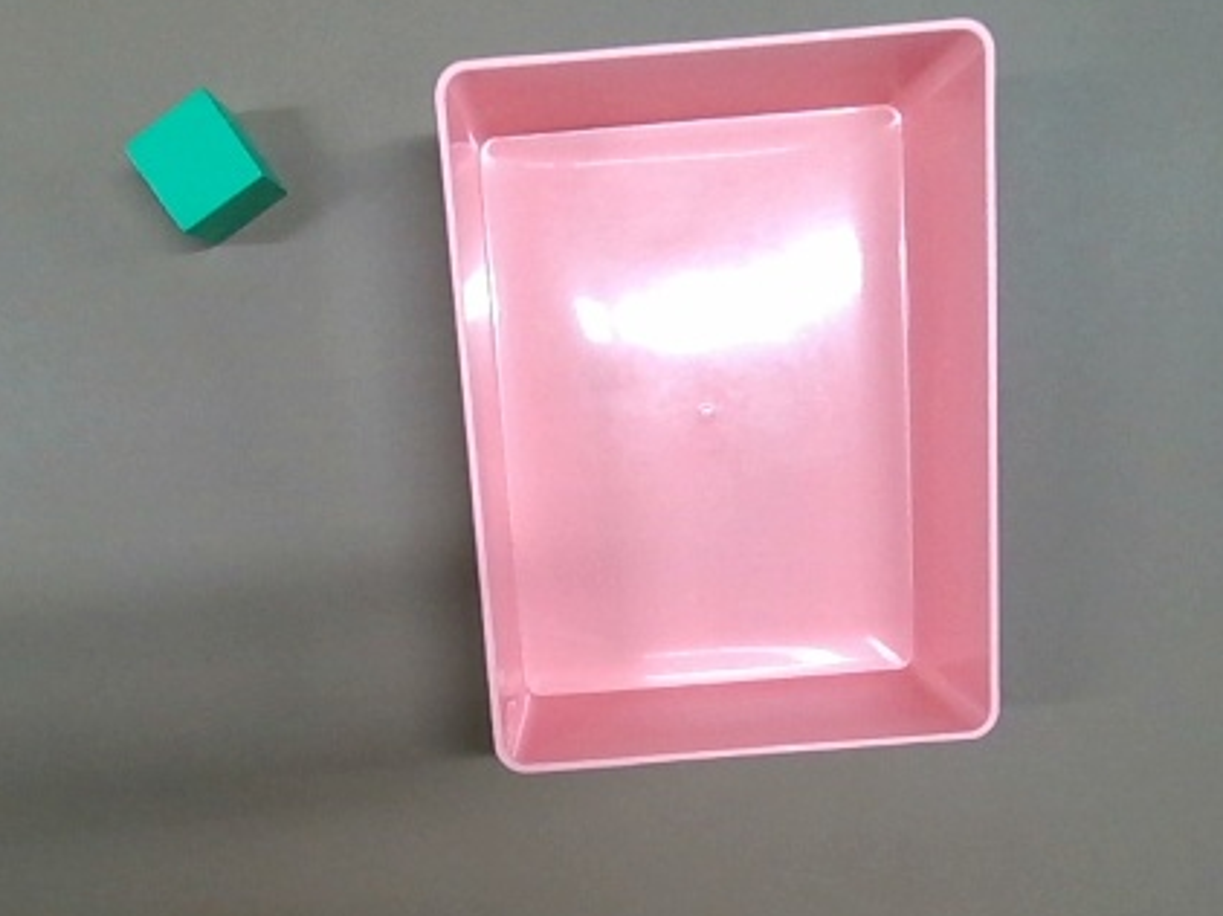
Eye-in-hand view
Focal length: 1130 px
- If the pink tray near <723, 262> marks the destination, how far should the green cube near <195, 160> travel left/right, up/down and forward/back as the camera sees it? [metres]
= right by 0.258, then down by 0.032, then forward by 0.053
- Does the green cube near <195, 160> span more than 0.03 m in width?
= Yes.
